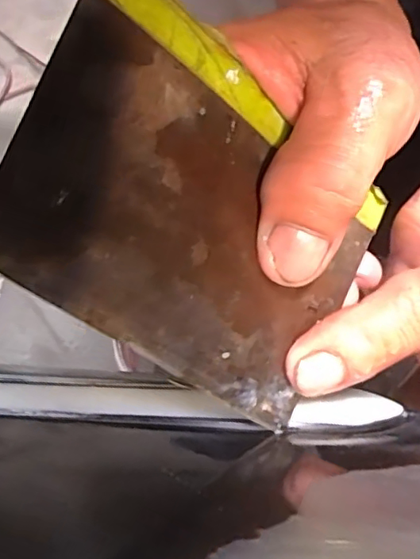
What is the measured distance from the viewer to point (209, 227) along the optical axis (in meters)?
0.152

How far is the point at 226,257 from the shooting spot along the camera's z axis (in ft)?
0.513

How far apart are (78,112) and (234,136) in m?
0.049

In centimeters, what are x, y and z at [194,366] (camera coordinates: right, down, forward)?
(-0.4, 2.2, 14.8)

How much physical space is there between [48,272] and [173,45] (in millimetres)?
70

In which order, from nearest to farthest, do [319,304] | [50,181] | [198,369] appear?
[50,181], [198,369], [319,304]

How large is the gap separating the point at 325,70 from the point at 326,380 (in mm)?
89

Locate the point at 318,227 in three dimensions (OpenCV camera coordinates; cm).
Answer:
(3.0, -1.5, 15.4)

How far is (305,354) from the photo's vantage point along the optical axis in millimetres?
163

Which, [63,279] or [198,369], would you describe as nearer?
[63,279]

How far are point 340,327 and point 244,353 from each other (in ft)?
0.094

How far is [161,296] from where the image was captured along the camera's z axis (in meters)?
0.142

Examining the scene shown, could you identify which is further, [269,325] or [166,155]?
[269,325]

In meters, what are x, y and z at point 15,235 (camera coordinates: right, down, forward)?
(-0.042, -0.010, 0.119)

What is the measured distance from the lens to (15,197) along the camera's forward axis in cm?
11.9

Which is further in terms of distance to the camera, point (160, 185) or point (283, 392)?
point (283, 392)

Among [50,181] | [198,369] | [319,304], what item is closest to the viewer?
[50,181]

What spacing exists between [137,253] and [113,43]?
0.053 m

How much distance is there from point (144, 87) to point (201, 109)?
0.062 ft

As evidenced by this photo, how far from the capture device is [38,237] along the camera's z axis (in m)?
0.123

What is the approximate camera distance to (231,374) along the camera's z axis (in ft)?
0.510

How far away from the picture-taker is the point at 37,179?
0.400ft

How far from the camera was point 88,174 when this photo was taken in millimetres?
130
